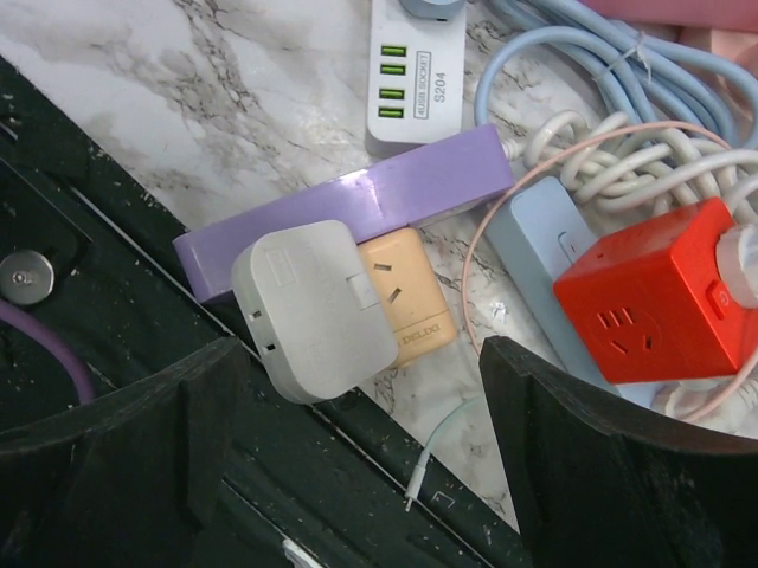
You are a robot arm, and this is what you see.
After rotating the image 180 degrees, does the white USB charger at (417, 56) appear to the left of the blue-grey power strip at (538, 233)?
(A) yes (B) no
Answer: (B) no
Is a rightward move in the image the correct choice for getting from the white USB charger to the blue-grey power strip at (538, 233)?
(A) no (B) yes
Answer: (B) yes
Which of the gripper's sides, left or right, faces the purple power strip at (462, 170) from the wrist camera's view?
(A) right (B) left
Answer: (A) right
